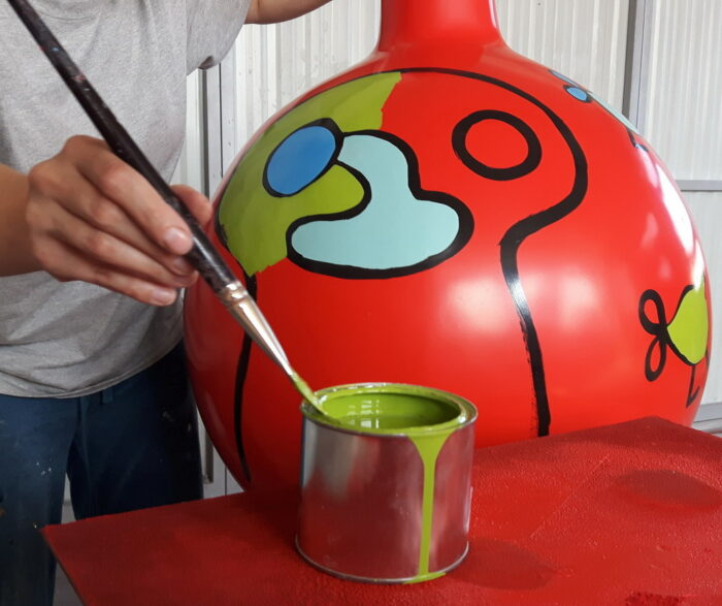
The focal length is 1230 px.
Distance between the metal paint can at [387, 482] and the spot at [85, 176] please

About 9.9 inches.

Straight-line distance, the spot at [324, 247] to the spot at [183, 518]?

About 11.0 inches.

Depth to the metal paint can at [387, 482], please.

About 27.9 inches.

